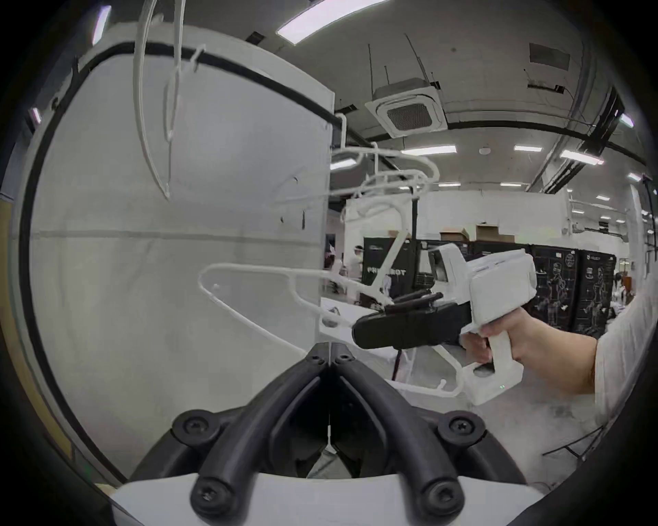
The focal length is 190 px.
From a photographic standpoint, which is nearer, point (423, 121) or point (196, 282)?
point (196, 282)

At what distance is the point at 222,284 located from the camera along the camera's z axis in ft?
1.567

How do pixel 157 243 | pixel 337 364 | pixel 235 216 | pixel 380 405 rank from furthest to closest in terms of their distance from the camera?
pixel 235 216
pixel 157 243
pixel 337 364
pixel 380 405

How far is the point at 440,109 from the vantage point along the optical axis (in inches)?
73.66

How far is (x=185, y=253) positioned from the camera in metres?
0.406

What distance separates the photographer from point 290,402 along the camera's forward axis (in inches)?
2.43

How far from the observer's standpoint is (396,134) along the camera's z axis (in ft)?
9.309

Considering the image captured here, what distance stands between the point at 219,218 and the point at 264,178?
18.5cm

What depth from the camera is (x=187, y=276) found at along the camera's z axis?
41.6cm

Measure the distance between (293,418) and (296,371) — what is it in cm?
2.2

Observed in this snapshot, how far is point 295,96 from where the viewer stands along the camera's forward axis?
0.904 ft

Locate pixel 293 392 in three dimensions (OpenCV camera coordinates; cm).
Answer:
(-1.4, 5.2, 6.6)

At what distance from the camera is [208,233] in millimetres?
444

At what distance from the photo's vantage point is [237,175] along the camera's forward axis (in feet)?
1.551

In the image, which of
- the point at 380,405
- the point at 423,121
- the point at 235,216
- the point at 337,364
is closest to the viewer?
the point at 380,405

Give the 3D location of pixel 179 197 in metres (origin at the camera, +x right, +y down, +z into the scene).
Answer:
(-0.369, -0.163, 0.372)

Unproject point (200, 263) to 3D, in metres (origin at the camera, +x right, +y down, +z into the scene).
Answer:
(-0.335, -0.001, 0.438)

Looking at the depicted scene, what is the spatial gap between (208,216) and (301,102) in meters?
0.354

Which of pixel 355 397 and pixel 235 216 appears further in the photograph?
pixel 235 216

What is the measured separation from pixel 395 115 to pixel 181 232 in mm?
3222

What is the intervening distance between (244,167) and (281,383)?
22.48 inches

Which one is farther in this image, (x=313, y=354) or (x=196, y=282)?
(x=196, y=282)

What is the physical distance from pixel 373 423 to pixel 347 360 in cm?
3.7
